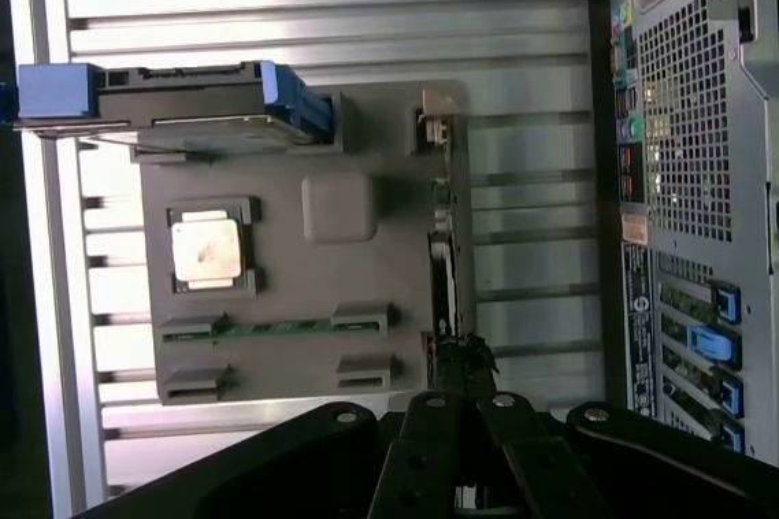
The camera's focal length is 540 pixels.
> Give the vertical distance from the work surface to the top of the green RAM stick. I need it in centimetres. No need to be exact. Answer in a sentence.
The top of the green RAM stick is 3 cm above the work surface.
